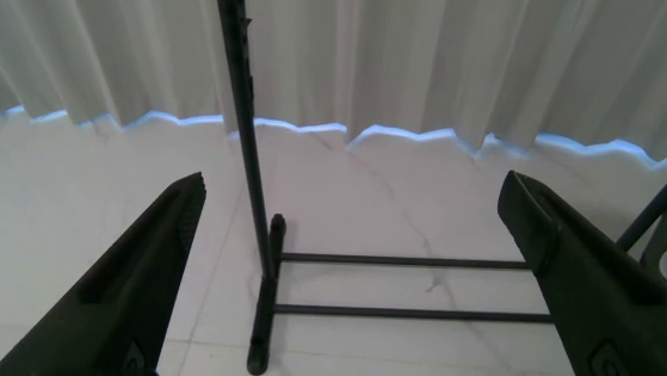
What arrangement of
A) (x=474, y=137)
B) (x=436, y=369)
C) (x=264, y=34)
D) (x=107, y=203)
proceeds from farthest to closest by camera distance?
(x=474, y=137) → (x=264, y=34) → (x=107, y=203) → (x=436, y=369)

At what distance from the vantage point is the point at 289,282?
2.977 ft

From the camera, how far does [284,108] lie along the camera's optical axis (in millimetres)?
1346

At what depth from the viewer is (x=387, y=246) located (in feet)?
3.29

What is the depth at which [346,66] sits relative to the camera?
1.20 metres

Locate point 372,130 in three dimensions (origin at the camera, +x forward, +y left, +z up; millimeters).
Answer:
(1370, -139, 201)

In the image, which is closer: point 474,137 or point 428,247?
point 428,247

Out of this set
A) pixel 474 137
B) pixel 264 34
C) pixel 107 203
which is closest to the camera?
pixel 107 203

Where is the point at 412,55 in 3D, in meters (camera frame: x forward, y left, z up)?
(1.195, -0.241, 0.405)

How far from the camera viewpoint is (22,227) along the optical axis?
986 millimetres

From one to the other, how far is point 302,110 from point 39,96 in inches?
36.15

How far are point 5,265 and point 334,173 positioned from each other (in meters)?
0.89

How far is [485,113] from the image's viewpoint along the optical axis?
4.083 ft

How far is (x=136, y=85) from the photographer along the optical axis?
4.269 feet

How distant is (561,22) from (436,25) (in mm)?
332

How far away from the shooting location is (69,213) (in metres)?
1.03

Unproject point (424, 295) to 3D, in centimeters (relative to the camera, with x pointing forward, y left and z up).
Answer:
(89.7, -21.1, -25.0)

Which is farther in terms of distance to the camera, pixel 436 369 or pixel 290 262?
pixel 290 262

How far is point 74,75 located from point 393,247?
1.16 m

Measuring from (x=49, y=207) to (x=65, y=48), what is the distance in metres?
0.52

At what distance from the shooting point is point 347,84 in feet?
4.03

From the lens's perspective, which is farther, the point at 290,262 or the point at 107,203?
the point at 107,203

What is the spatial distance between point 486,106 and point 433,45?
25.7 cm
